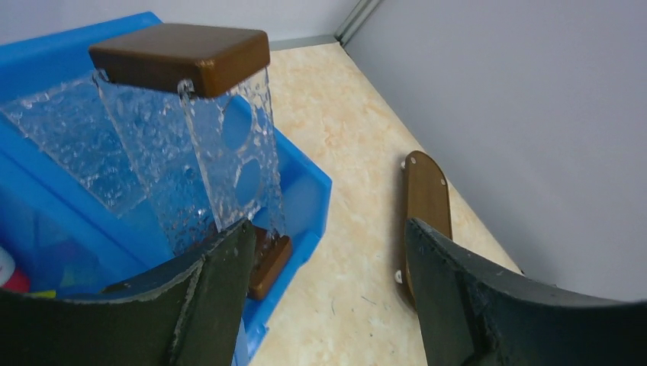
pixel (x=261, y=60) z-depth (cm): 18
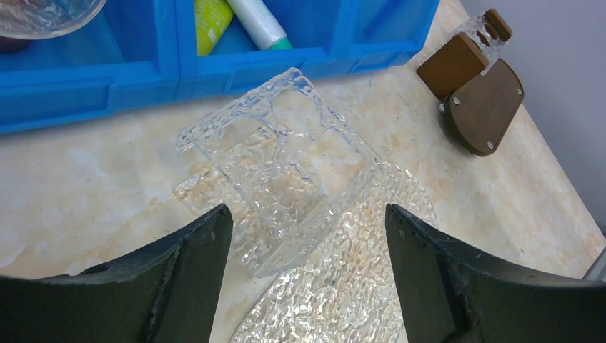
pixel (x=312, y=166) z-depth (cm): 30
